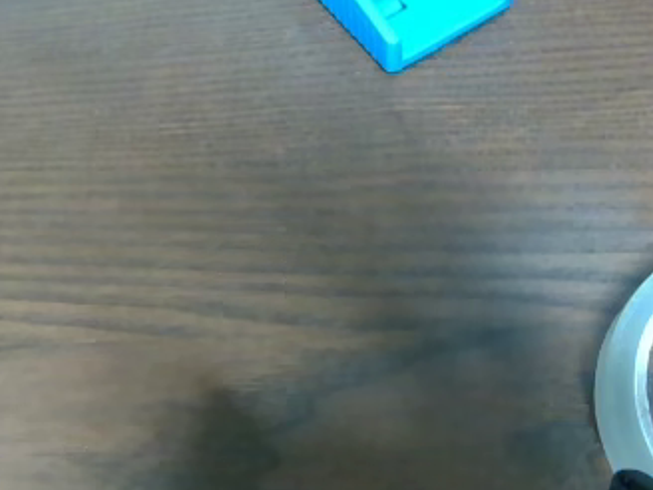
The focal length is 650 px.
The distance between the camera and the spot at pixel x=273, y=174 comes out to 21.4 cm.
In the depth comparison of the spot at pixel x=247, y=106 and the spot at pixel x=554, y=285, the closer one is the spot at pixel x=554, y=285.
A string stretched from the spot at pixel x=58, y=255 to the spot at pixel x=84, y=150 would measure 4.2 cm.
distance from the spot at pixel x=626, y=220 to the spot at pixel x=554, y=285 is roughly 3.0 cm
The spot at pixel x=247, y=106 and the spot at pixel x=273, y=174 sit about 3.1 cm from each other.
